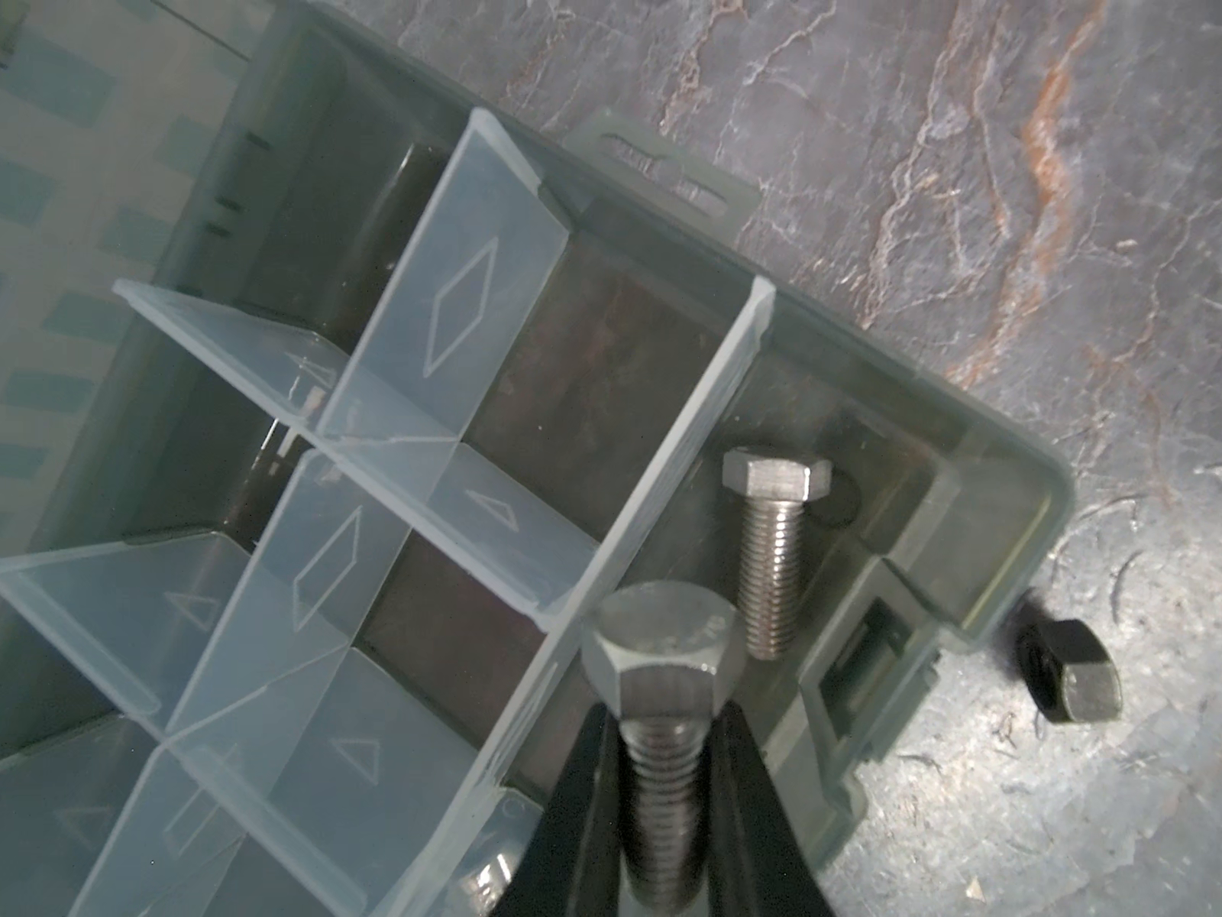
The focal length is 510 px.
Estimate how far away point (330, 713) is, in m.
0.14
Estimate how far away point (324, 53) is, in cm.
12.8
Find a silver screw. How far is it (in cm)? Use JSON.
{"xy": [778, 482], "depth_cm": 12.1}
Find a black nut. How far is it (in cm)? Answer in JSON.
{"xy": [1068, 670], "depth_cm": 11.5}
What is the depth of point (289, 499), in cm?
10.8
